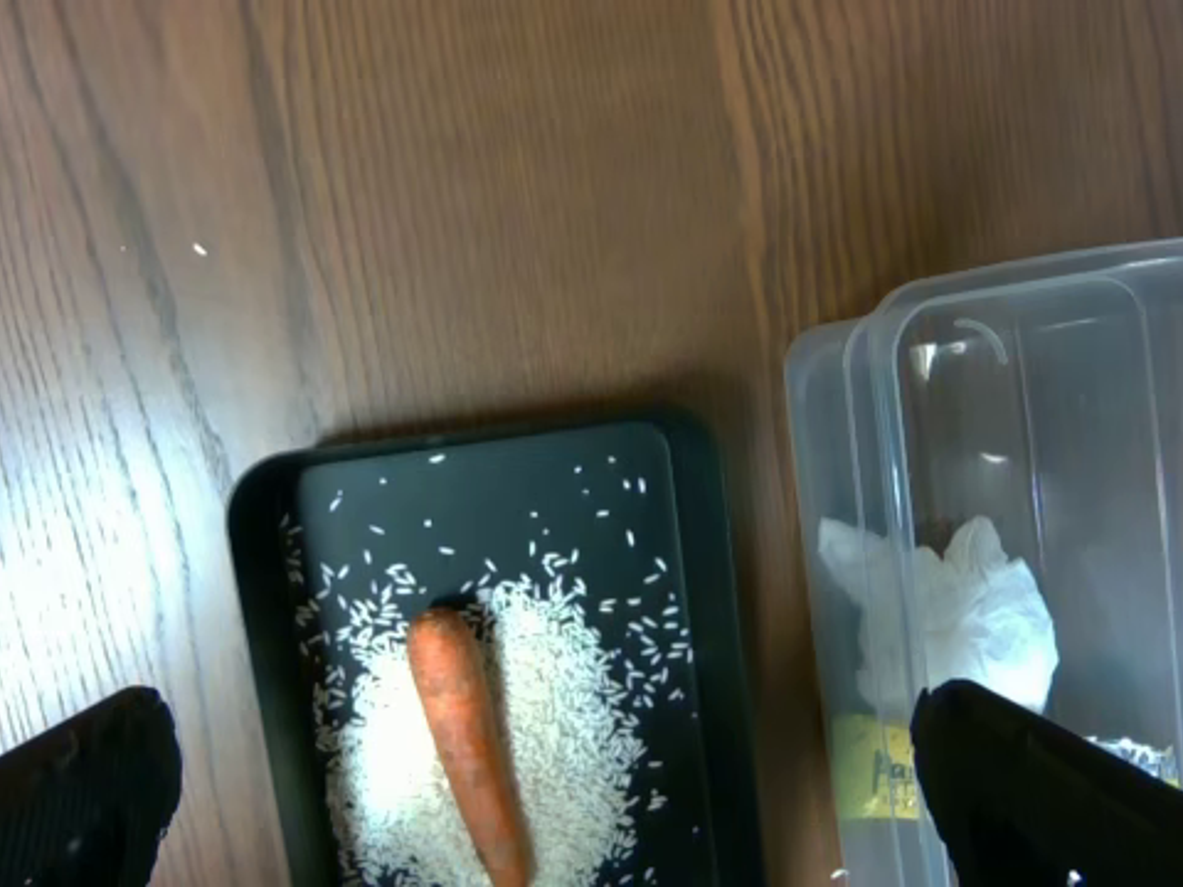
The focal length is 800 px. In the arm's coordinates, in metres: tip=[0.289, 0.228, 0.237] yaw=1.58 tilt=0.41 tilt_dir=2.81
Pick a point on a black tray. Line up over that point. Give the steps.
Black tray: at (467, 484)
Going straight down, the gripper lands at: (454, 481)
Offset right in the picture ≈ 0.006 m
Offset up in the picture ≈ -0.001 m
Picture right, in the arm's axes = (cos(yaw), sin(yaw)) = (cos(1.58), sin(1.58)) = (-0.009, 1.000)
Picture up, in the arm's axes = (-sin(yaw), cos(yaw)) = (-1.000, -0.009)
Move = offset right × picture right + offset up × picture up = 0.006 × (-0.009, 1.000) + (-0.001) × (-1.000, -0.009) = (0.001, 0.006) m
New position = tip + move = (0.289, 0.228) + (0.001, 0.006) = (0.290, 0.234) m
Distance to move = √(0.001² + 0.006²) = 0.006 m
Lined up to begin with (within 0.02 m)? 0.006 < 0.02, so yes
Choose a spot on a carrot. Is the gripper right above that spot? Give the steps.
Carrot: at (444, 656)
Going straight down, the gripper lands at: (454, 481)
Offset right in the picture ≈ -0.005 m
Offset up in the picture ≈ -0.067 m
Picture right, in the arm's axes = (cos(yaw), sin(yaw)) = (cos(1.58), sin(1.58)) = (-0.009, 1.000)
Picture up, in the arm's axes = (-sin(yaw), cos(yaw)) = (-1.000, -0.009)
Move = offset right × picture right + offset up × picture up = -0.005 × (-0.009, 1.000) + (-0.067) × (-1.000, -0.009) = (0.067, -0.004) m
New position = tip + move = (0.289, 0.228) + (0.067, -0.004) = (0.356, 0.224) m
Distance to move = √(0.067² + (-0.004)²) = 0.067 m
Lined up (within 0.02 m)? 0.067 ≥ 0.02, so no
